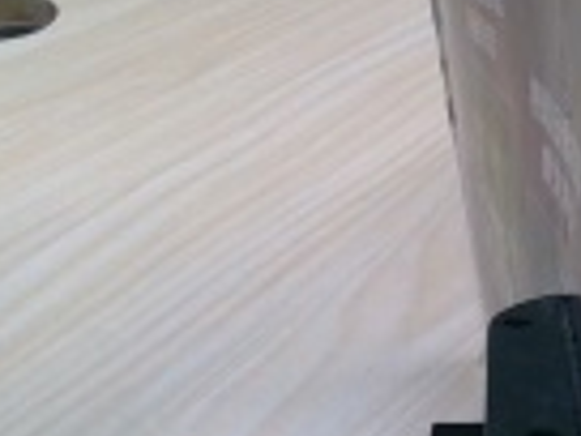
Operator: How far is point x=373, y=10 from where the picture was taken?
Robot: ~48.2cm.
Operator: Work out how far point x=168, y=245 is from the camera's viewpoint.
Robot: ~34.3cm.
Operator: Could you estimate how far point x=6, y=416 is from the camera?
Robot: ~28.4cm.
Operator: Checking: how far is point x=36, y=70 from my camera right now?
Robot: ~44.3cm.
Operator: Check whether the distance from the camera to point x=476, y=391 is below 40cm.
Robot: Yes.
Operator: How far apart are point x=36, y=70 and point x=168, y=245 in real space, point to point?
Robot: ~13.8cm.
